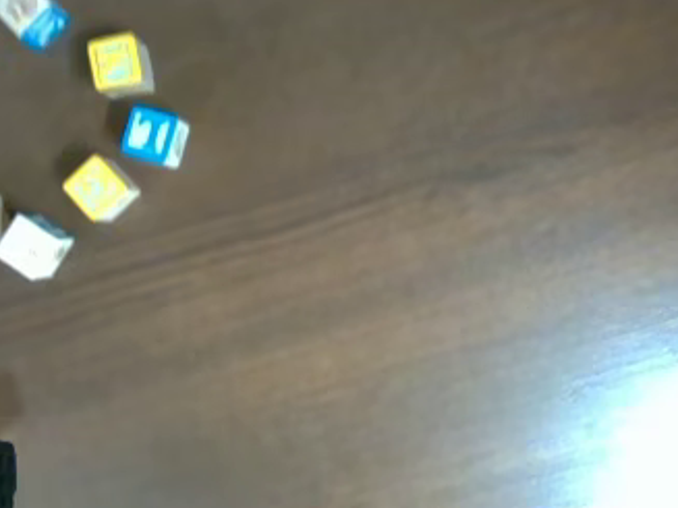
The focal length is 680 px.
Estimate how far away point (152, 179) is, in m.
0.451
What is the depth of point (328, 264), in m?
0.444
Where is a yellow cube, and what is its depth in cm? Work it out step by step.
Pixel: (100, 187)
Opposite edges: (78, 167), (121, 210)
Size in pixels = √((121 − 78)² + (210 − 167)²) = 61 px
Physical size ≈ 3.7 cm
Distance from the camera = focal length × physical size ÷ size in pixels = 680 × 3.7 ÷ 61 = 41.2 cm
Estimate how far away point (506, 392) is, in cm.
43.6
